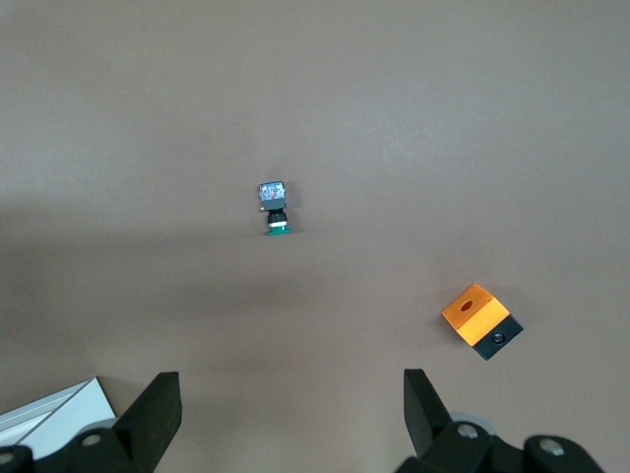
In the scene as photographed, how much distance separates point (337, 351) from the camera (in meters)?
0.626

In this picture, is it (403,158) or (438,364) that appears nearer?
(403,158)

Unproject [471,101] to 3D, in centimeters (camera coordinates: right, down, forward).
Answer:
(22.5, -19.9, 55.3)

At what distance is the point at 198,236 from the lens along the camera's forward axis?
60.2 centimetres

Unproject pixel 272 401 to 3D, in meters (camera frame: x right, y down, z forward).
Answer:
(-0.076, 0.277, 0.644)

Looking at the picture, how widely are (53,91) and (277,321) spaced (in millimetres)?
492

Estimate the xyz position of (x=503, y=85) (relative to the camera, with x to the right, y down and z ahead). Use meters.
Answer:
(0.270, -0.222, 0.548)

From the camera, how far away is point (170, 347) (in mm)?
634

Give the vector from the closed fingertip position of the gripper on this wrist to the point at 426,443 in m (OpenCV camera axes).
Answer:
(0.045, 0.005, -0.044)

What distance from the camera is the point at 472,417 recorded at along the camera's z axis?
2.090 ft

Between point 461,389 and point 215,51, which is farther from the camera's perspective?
point 461,389

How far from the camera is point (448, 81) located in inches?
21.65

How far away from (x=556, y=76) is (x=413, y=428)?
597mm

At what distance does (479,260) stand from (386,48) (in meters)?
0.347

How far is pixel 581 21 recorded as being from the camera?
53.0 cm

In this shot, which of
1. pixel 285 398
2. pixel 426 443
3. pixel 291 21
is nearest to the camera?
pixel 426 443

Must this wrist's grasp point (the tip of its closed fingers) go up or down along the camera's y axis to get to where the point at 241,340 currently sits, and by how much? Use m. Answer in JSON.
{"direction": "down", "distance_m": 0.109}

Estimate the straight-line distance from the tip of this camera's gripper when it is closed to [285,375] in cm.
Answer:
50.3

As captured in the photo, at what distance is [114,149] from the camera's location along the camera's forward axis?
58.3 cm

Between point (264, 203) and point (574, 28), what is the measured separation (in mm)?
504

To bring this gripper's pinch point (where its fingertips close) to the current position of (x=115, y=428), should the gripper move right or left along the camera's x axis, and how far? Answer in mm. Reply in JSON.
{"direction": "left", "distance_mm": 50}

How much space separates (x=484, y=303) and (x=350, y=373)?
0.801 ft

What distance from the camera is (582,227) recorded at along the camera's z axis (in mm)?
577

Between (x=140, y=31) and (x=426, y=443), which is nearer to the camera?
(x=426, y=443)

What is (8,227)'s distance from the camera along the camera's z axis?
609 millimetres

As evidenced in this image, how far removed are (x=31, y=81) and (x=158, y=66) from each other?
7.76 inches

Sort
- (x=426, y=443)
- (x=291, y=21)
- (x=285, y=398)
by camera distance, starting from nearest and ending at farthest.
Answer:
(x=426, y=443) → (x=291, y=21) → (x=285, y=398)
